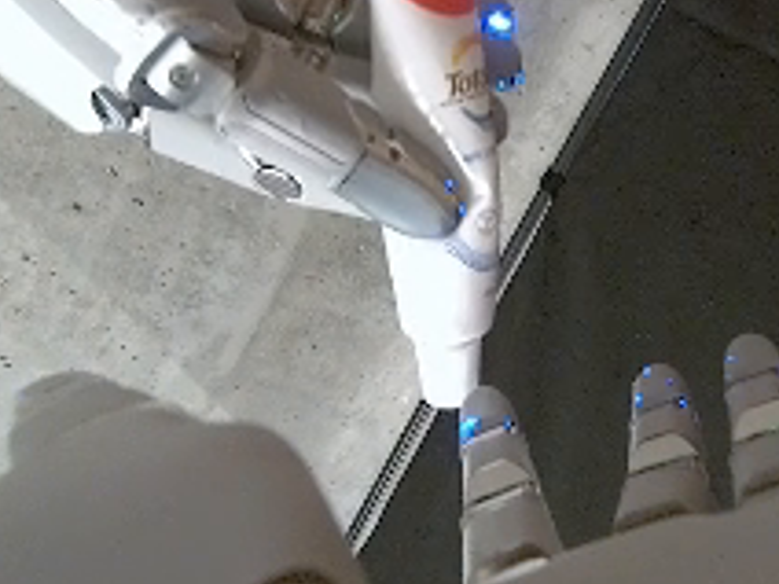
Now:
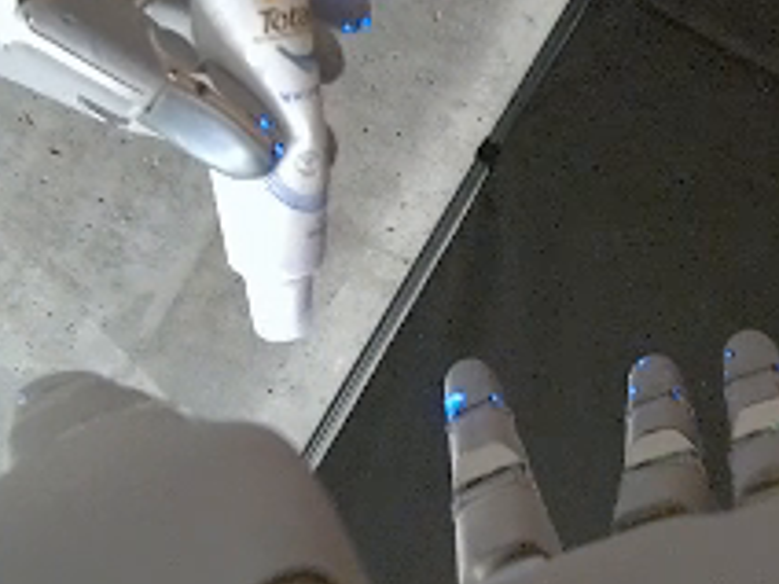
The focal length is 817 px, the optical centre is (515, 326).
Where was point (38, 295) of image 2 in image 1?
[124, 339]
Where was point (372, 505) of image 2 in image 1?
[447, 535]
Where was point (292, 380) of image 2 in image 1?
[362, 412]
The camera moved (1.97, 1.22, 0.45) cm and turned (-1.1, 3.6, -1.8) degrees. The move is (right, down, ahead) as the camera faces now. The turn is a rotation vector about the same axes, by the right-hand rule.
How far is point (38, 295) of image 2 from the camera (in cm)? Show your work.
In image 1: (124, 339)
Lens distortion: small
Without the rotation = (124, 339) rotated by (1.1, -3.6, 1.8) degrees = (59, 310)
Shift in x = 59 - 38 = 21 px
Pixels from centre = 59 - 515 = -456 px
Depth = (focal length * move right - pixels from centre * move ahead) / shift = (817 * 1.97 - (-456) * 0.45) / 21 = (1609.49 - (-205.2)) / 21 = 1814.69 / 21 = 86.4 cm
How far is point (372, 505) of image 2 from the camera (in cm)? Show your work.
In image 1: (447, 535)
Lens distortion: small, but non-square pixels can throw off triangulation
Estimated depth: about 93.8 cm
